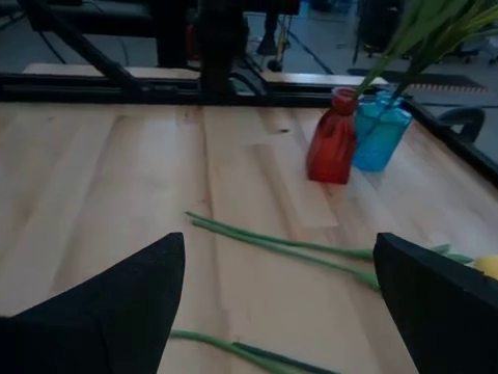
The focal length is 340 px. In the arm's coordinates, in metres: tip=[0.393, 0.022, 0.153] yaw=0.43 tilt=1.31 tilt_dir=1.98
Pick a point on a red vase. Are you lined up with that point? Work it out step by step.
Red vase: at (332, 149)
Spot straight below the gripper: below the image
Offset right in the image ≈ 0.094 m
Offset up in the image ≈ 0.280 m
Image right, in the arm's axes = (cos(yaw), sin(yaw)) = (cos(0.43), sin(0.43)) = (0.909, 0.417)
Image up, in the arm's axes = (-sin(yaw), cos(yaw)) = (-0.417, 0.909)
Move = offset right · image right + offset up · image up = 0.094 · (0.909, 0.417) + 0.280 · (-0.417, 0.909) = (-0.031, 0.294) m
New position = tip + move = (0.393, 0.022) + (-0.031, 0.294) = (0.362, 0.316) m
Length of the move = √((-0.031)² + 0.294²) = 0.296 m
Lined up (within 0.02 m)? 0.296 ≥ 0.02, so no
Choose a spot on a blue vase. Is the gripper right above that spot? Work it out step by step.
Blue vase: at (383, 119)
Spot straight below the gripper: below the image
Offset right in the image ≈ 0.157 m
Offset up in the image ≈ 0.307 m
Image right, in the arm's axes = (cos(yaw), sin(yaw)) = (cos(0.43), sin(0.43)) = (0.909, 0.417)
Image up, in the arm's axes = (-sin(yaw), cos(yaw)) = (-0.417, 0.909)
Move = offset right · image right + offset up · image up = 0.157 · (0.909, 0.417) + 0.307 · (-0.417, 0.909) = (0.015, 0.345) m
New position = tip + move = (0.393, 0.022) + (0.015, 0.345) = (0.408, 0.367) m
Length of the move = √(0.015² + 0.345²) = 0.345 m
Lined up (within 0.02 m)? 0.345 ≥ 0.02, so no
